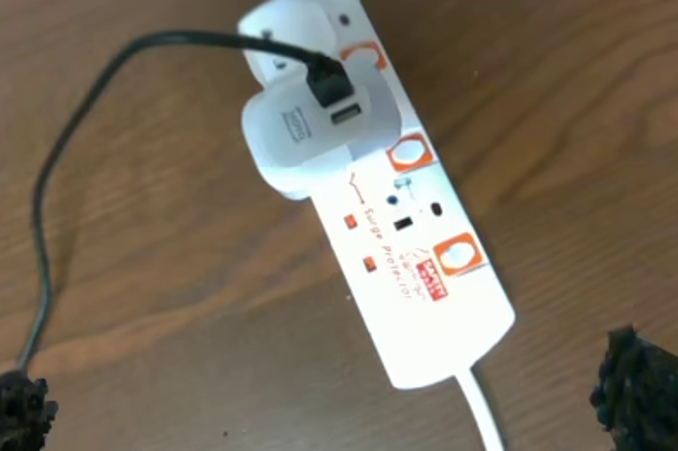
### Tell me which way, left or right, the TCP should go for the white adapter at (365, 169).
Right

### how much further forward from the gripper tips to the white adapter at (365, 169)
Approximately 18.3 cm

